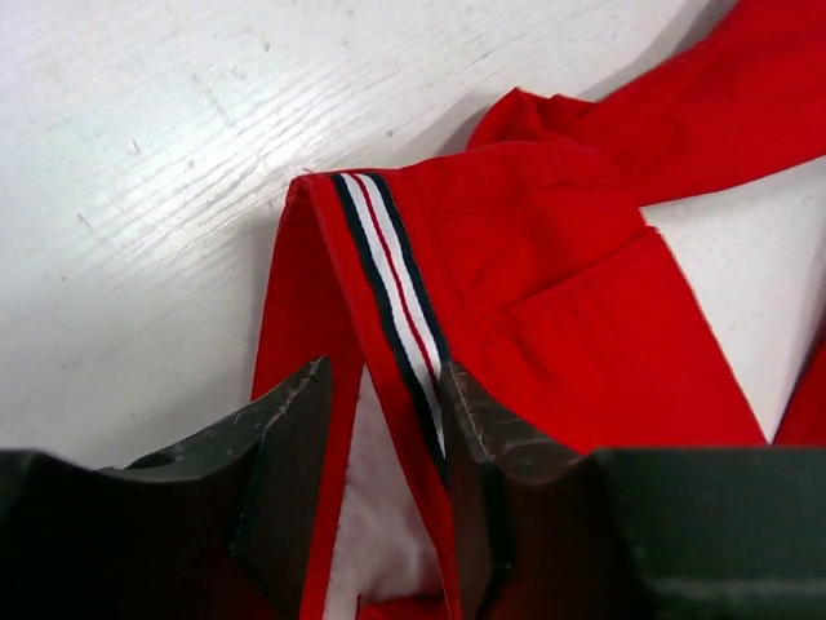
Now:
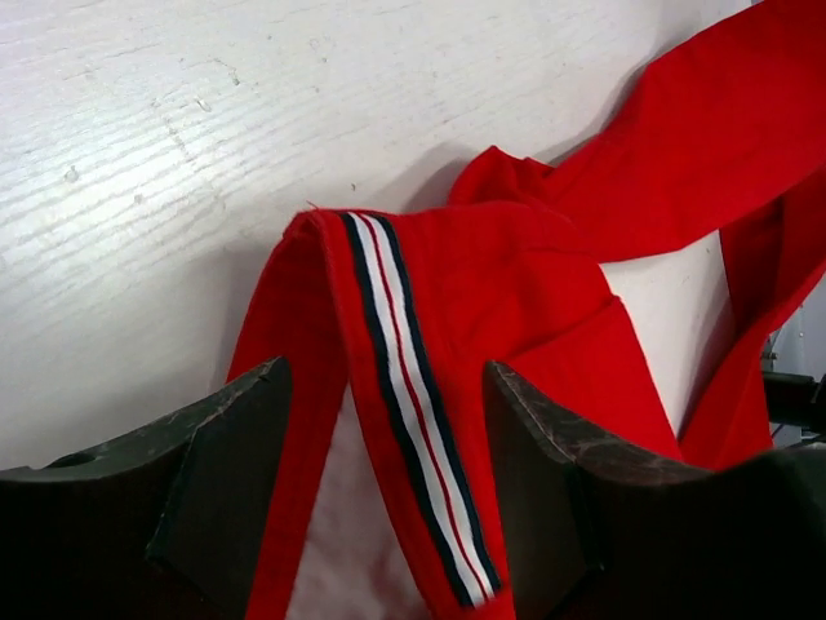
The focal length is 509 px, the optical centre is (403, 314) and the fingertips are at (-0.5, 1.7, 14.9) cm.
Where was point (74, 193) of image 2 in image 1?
[137, 164]
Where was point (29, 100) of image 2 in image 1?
[94, 91]
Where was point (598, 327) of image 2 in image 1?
[626, 261]
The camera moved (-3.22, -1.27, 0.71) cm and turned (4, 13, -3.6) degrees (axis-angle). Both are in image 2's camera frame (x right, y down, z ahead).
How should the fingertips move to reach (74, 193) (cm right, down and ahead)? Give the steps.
Match in image 1: (137, 164)
Lens distortion: small
Corrected for the turn = (137, 164) rotated by (-4, -13, 3.6) degrees = (-14, 159)
Shift in x = -14 - 74 = -88 px
Pixels from centre = -14 - 403 = -417 px
Depth = (focal length · move right - pixels from centre · move ahead) / shift = (509 · (-3.22) - (-417) · 0.71) / (-88) = (-1638.98 - (-296.07)) / (-88) = -1342.91 / (-88) = 15.3 cm
Right of the camera ≈ -10.1 cm
Down from the camera ≈ -3.7 cm
From the fingertips = (right, down, depth) - fingertips = (-10.1, -3.7, 15.3) - (-0.5, 1.7, 14.9) = (-9.6, -5.4, 0.4) cm
Is that point where the fingertips would close? no
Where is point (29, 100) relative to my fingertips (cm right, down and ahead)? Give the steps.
Match in image 1: (94, 91)
Lens distortion: small
Corrected for the turn = (94, 91) rotated by (-4, -13, 3.6) degrees = (-61, 70)
Shift in x = -61 - 29 = -90 px
Pixels from centre = -61 - 403 = -464 px
Depth = (focal length · move right - pixels from centre · move ahead) / shift = (509 · (-3.22) - (-464) · 0.71) / (-90) = (-1638.98 - (-329.44)) / (-90) = -1309.54 / (-90) = 14.6 cm
Right of the camera ≈ -10.9 cm
Down from the camera ≈ -6.3 cm
From the fingertips = (right, down, depth) - fingertips = (-10.9, -6.3, 14.6) - (-0.5, 1.7, 14.9) = (-10.4, -8.0, -0.3) cm
Is that point where the fingertips would close? no
